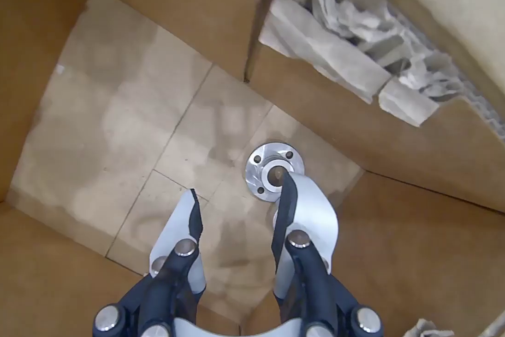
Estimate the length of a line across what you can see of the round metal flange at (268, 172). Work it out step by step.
Physical span ≈ 5.9 cm
Edges: (250, 191), (293, 147)
Apparent span = sqrt((293 - 250)^2 + (191 - 147)^2) = 62 px
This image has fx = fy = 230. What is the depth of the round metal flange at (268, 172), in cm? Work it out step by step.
Distance from the camera = focal length * physical span / apparent span = 230 * 5.9 / 62 = 21.9 cm
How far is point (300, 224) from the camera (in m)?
0.089
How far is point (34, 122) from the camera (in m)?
0.199
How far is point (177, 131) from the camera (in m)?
0.209
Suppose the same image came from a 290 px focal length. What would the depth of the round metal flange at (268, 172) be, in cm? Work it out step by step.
Distance from the camera = focal length * physical span / apparent span = 290 * 5.9 / 62 = 27.6 cm
